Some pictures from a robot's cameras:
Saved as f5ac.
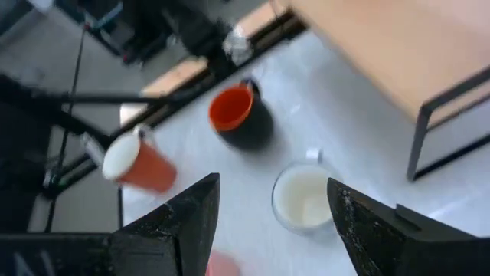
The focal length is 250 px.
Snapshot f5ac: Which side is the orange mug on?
Left.
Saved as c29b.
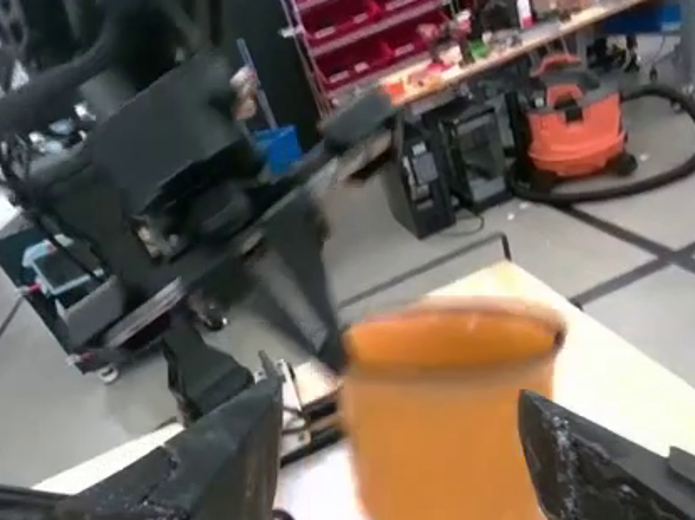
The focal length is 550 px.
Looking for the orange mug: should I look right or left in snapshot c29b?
Right.
